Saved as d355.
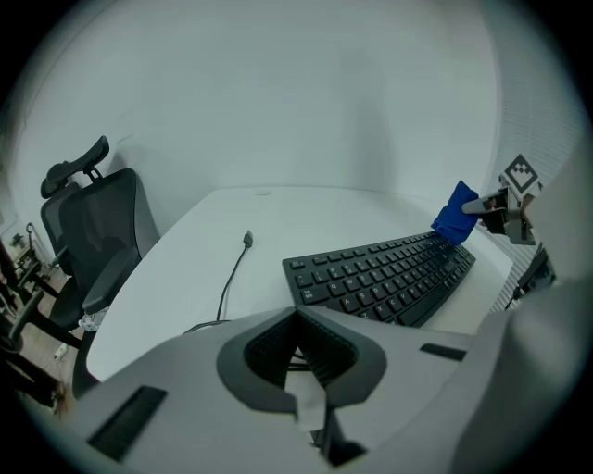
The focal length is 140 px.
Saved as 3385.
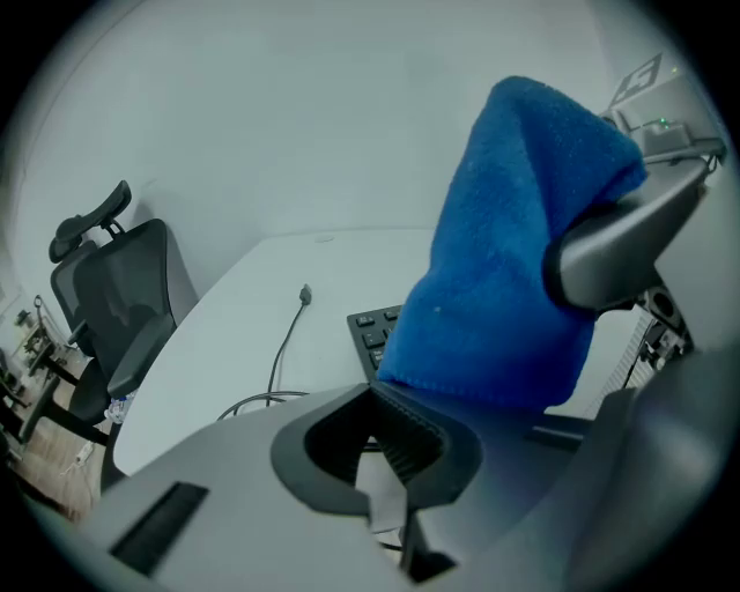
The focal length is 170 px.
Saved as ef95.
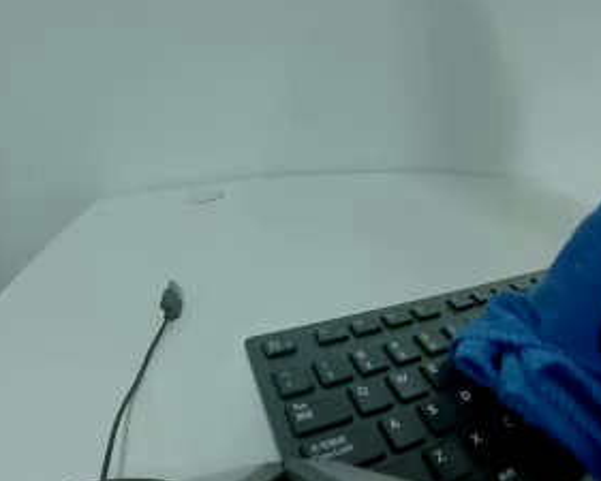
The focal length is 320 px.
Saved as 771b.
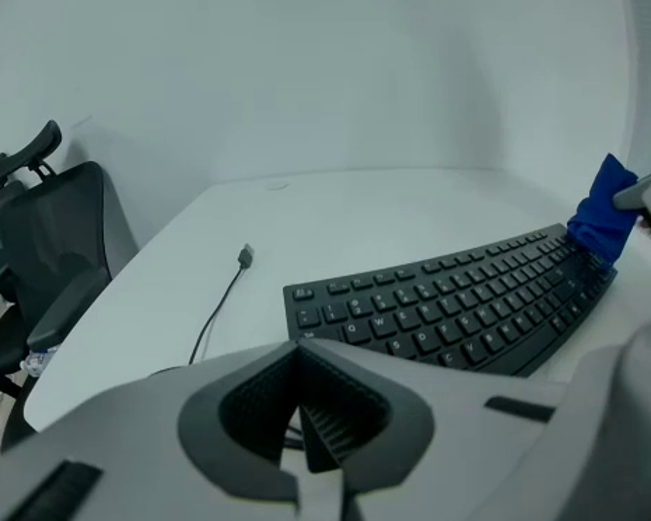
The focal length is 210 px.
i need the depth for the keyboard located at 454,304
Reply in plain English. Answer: Seen from the camera, the keyboard located at 454,304 lies at a depth of 15 centimeters.
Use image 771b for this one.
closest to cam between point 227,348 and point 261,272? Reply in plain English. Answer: Of point 227,348 and point 261,272, nearest the camera position is point 227,348.
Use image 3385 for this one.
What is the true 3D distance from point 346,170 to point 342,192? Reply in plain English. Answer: The vector from point 346,170 to point 342,192 has a length of 6 centimeters.
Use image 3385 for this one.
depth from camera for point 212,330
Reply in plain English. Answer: As far as I can tell, point 212,330 is 18 centimeters from the camera.
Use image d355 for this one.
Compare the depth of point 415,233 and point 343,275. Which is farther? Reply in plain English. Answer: Of the two, point 415,233 and point 343,275, the farther is point 415,233.
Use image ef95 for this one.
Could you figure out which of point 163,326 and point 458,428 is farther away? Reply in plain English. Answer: For point 163,326 versus point 458,428, the deeper object is point 163,326.
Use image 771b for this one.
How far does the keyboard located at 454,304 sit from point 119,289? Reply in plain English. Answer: Point 119,289 and the keyboard located at 454,304 sit about 37 centimeters from each other.
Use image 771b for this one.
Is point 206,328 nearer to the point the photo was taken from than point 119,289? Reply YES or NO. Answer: YES
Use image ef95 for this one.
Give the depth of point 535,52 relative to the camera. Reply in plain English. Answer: Point 535,52 sits 52 centimeters from the camera.
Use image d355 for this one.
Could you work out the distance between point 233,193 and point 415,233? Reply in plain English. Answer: Taking depth into account, point 233,193 and point 415,233 are 55 centimeters apart.
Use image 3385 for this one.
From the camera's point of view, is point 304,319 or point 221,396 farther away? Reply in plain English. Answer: Of point 221,396 and point 304,319, the one sitting further away is point 304,319.
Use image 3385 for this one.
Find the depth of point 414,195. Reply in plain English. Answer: The z-distance from the camera to point 414,195 is 49 centimeters.
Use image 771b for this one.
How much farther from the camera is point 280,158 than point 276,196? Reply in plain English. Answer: Seen from the camera, point 280,158 lies further off than point 276,196 by about 8 centimeters.
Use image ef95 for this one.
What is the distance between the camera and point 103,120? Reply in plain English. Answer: Point 103,120 lies at roughly 47 centimeters from the camera.
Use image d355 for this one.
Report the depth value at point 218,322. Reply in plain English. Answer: Point 218,322 appears at a camera distance of 12 centimeters.
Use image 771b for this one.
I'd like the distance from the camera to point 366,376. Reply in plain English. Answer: The depth of point 366,376 is 7 centimeters.
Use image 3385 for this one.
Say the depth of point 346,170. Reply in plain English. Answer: The depth at point 346,170 is 43 centimeters.
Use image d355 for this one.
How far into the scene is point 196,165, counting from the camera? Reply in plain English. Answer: The depth of point 196,165 is 42 centimeters.
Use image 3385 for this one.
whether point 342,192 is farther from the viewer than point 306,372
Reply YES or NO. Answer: YES
